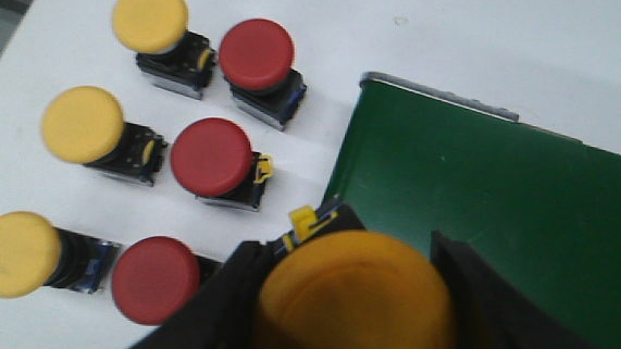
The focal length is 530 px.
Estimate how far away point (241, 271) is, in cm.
10.4
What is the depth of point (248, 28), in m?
0.267
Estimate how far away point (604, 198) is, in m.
0.256
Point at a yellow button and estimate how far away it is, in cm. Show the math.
Pixel: (356, 325)
Endpoints: (255, 334), (454, 334)
Size in the image = 454 - 255 = 199 px
Actual size ≈ 3.7 cm
Distance from the camera = focal length × actual size / size in the image = 530 × 3.7 / 199 = 9.9 cm
